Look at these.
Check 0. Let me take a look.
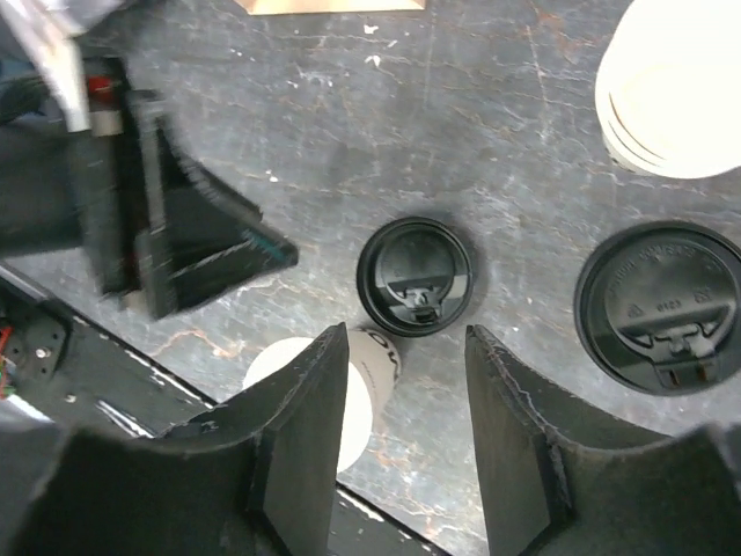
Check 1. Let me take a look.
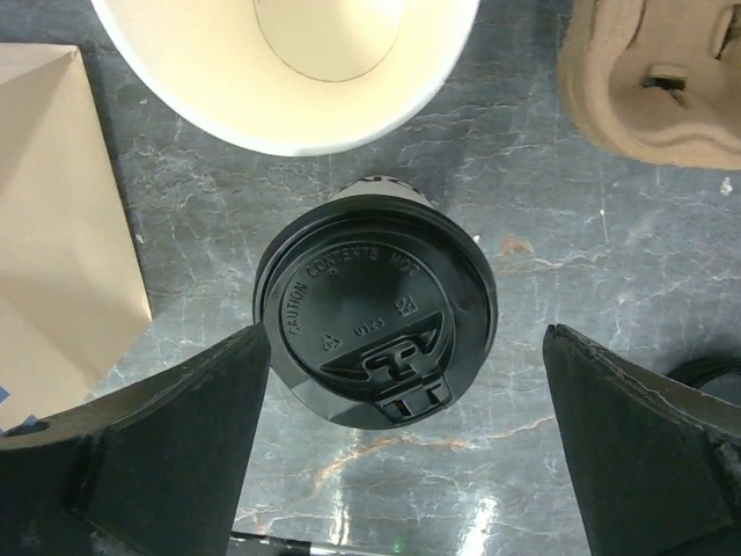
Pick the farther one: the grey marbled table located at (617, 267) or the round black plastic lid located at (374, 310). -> the grey marbled table
